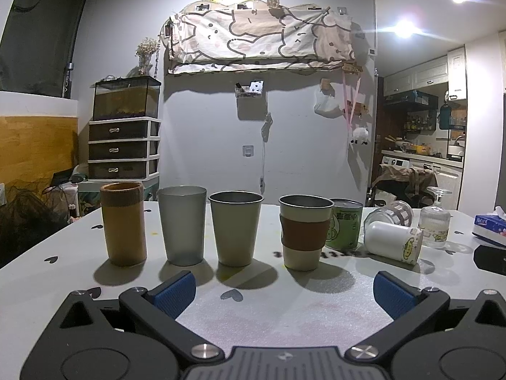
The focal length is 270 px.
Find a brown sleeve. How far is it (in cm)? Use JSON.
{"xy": [305, 232], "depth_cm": 37.2}
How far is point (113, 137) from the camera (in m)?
0.996
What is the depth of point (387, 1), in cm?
128.6
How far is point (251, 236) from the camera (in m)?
0.391
